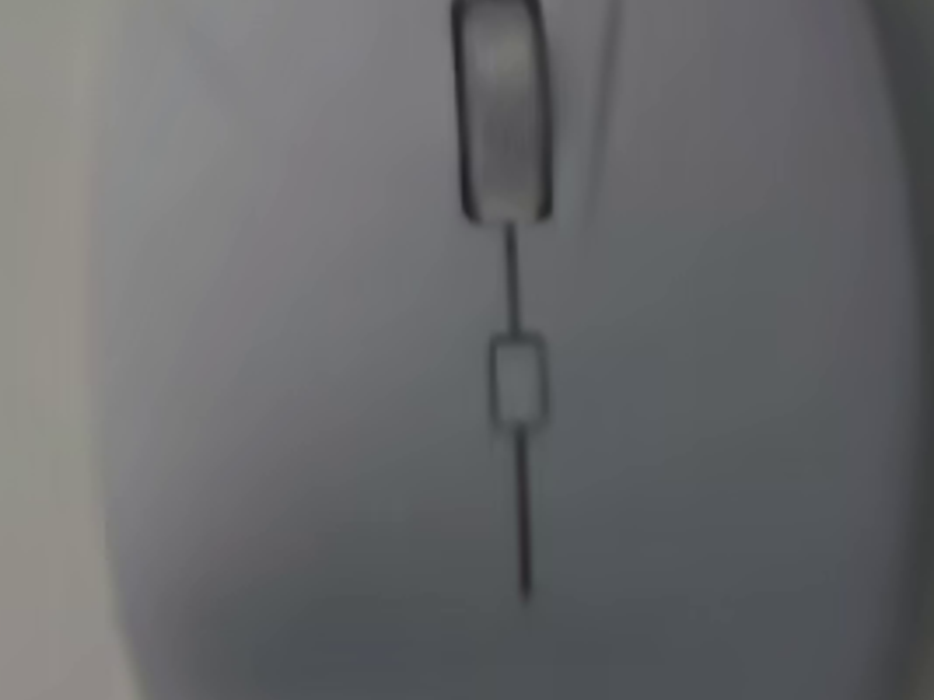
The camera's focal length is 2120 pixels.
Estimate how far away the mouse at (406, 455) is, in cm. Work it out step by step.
Actual size ~ 5.8 cm
Opposite edges: (99, 455), (918, 455)
Apparent size = 918 - 99 = 819 px
Depth = focal length * actual size / apparent size = 2120 * 5.8 / 819 = 15.0 cm
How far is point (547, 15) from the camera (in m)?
0.148
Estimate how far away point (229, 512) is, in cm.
14.7
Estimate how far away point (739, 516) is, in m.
0.146
